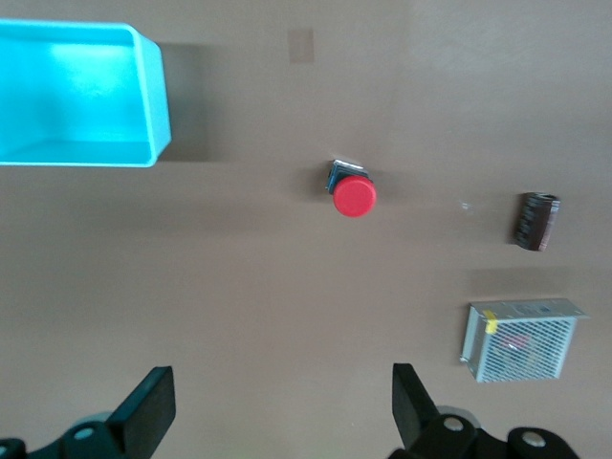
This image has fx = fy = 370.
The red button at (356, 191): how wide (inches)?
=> 1.5 in
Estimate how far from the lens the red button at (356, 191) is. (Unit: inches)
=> 13.0 in
